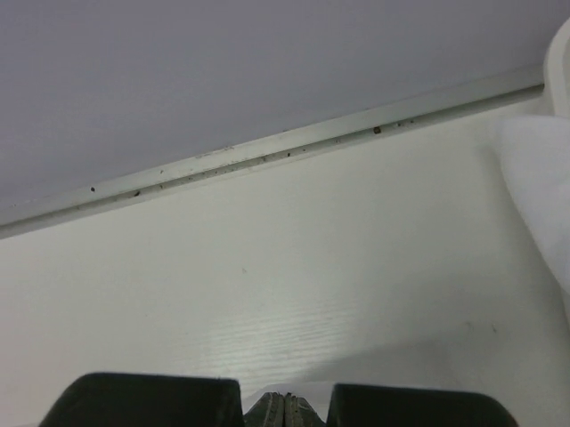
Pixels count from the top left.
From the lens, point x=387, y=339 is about 26 cm away.
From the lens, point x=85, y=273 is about 33 cm away.
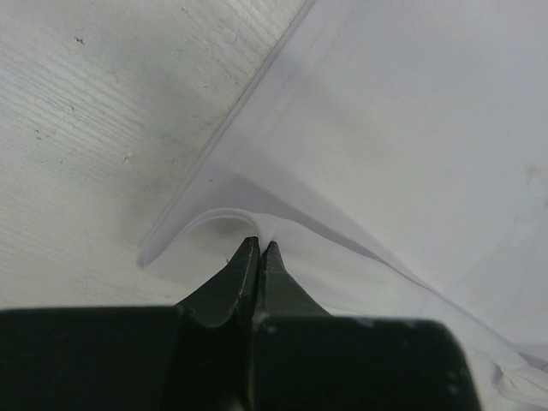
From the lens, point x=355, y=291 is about 26 cm away.
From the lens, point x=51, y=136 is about 16 cm away.
